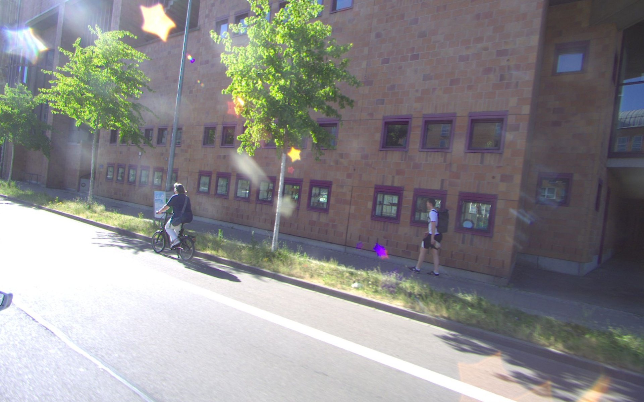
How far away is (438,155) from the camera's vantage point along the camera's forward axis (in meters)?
8.92

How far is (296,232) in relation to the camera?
11.4m

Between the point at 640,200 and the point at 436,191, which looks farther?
the point at 640,200

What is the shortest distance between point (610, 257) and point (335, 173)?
13145mm

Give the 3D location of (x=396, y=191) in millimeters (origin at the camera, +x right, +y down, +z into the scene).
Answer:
(2100, -512, 9510)

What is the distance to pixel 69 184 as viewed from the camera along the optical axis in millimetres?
24040

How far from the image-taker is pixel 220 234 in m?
10.0

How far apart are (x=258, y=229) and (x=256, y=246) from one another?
324cm

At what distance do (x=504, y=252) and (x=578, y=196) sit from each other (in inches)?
169

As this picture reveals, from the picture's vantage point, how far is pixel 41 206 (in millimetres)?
13589

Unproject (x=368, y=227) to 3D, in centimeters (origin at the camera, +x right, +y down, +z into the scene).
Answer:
(136, 51, 996)

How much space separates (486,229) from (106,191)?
64.5 feet

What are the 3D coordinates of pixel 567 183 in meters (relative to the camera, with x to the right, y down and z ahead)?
(7.61, -0.82, 10.34)

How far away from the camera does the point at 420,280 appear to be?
7.20 meters

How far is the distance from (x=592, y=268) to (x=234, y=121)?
13.8 metres

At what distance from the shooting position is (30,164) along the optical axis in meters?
28.6

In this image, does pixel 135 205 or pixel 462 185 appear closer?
pixel 462 185

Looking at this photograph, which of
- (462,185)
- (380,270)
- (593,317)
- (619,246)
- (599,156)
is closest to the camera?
(593,317)

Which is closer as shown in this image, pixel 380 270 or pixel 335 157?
pixel 380 270

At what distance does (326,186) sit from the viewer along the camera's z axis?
428 inches

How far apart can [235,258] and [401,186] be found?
4.92 m

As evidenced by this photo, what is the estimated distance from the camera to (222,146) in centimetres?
1379

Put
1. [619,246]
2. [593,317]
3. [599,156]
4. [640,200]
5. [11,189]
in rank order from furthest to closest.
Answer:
1. [640,200]
2. [11,189]
3. [619,246]
4. [599,156]
5. [593,317]
